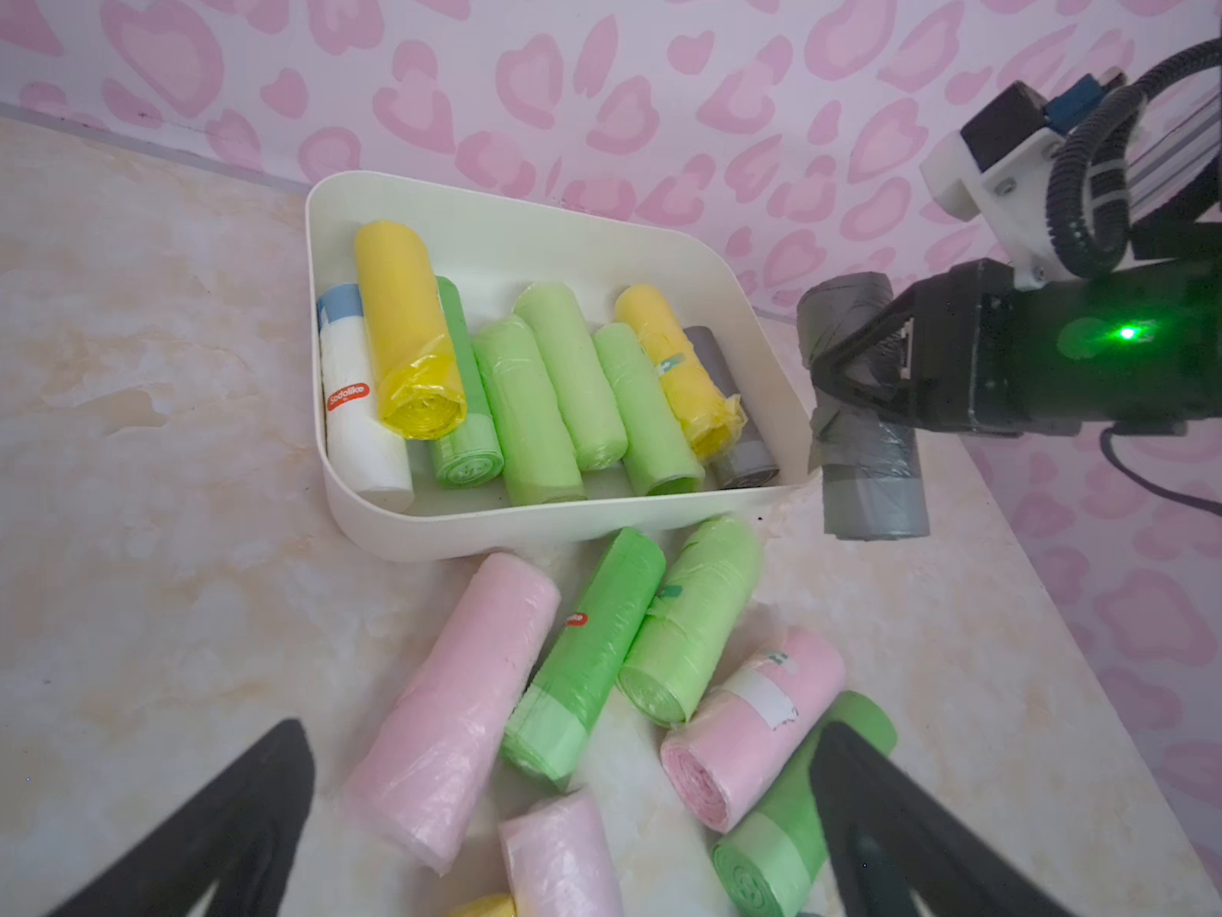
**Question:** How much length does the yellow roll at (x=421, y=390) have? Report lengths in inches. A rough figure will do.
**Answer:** That's around 5 in.

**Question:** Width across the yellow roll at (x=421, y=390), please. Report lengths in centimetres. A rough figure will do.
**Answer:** Around 5 cm across.

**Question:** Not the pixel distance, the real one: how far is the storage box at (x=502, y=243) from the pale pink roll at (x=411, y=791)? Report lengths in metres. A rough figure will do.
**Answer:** About 0.37 m.

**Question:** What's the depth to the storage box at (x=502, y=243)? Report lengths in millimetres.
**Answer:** Estimated at 427 mm.

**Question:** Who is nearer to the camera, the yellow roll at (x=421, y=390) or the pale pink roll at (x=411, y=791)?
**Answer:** Pretty sure it's the pale pink roll.

